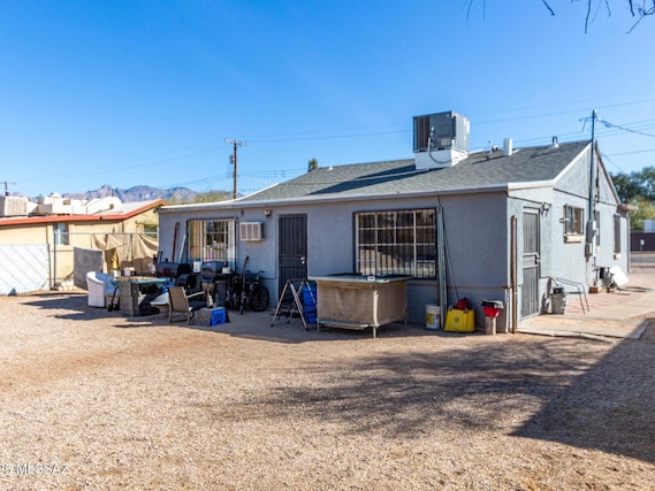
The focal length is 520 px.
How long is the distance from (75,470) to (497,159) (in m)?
11.3

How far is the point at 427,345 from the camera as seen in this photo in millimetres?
7950

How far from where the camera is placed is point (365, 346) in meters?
7.96

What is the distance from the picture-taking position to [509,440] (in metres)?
4.04

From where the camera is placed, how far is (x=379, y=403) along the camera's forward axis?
5.06 m

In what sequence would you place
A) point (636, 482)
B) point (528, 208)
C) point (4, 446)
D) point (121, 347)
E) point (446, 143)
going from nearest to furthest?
point (636, 482) < point (4, 446) < point (121, 347) < point (528, 208) < point (446, 143)

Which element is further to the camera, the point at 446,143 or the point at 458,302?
the point at 446,143

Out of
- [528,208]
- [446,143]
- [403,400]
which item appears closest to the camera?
[403,400]

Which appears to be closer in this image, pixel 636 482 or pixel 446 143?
pixel 636 482

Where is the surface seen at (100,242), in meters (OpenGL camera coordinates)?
(-8.66, 0.13, -20.11)

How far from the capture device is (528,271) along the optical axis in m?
9.89

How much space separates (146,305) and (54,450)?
25.7 feet

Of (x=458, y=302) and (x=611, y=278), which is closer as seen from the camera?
(x=458, y=302)

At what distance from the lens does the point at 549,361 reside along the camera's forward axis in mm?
6729

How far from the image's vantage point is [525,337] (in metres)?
8.41

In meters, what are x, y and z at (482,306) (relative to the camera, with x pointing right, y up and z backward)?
(2.68, -1.05, -8.93)

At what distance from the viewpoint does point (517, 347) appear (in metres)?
7.63

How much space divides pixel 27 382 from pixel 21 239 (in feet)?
47.5

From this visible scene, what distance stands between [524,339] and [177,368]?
527cm

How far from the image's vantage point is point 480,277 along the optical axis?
9125 millimetres

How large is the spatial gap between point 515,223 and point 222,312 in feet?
18.8

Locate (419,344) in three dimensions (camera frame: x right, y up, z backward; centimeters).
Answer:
(143, -154, -806)

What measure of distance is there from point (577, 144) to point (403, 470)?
12297mm
